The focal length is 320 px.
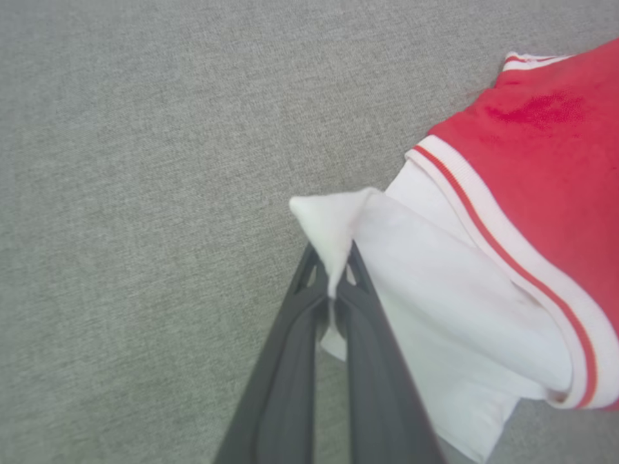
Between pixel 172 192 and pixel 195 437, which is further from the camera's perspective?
pixel 172 192

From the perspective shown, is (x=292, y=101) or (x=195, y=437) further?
(x=292, y=101)

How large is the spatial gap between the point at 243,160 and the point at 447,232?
0.330 feet

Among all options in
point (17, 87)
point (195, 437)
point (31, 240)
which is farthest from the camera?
point (17, 87)

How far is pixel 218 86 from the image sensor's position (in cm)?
16.8

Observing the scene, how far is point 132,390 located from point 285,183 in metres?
0.106

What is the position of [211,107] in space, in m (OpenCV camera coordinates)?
(-0.050, -0.064, 0.164)

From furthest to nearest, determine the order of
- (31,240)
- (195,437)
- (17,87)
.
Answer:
(17,87) > (31,240) > (195,437)

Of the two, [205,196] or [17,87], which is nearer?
[205,196]

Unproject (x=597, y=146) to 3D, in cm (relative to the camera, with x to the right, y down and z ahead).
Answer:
(13.8, -4.1, 13.3)

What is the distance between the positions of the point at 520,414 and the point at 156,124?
21.7 cm

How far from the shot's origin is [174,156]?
0.517ft

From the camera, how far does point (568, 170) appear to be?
13.5 centimetres

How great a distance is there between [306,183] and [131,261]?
84 mm

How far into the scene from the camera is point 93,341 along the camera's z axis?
138 millimetres

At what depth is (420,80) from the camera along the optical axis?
6.37 inches

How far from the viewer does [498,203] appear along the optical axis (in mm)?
137

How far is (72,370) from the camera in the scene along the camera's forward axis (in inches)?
5.35

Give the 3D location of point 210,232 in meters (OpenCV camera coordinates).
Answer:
(-0.044, 0.000, 0.147)

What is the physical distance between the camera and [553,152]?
5.45 inches

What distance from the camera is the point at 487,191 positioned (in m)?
0.139

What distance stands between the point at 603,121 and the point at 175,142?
21.1 cm

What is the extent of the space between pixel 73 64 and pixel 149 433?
0.191 m
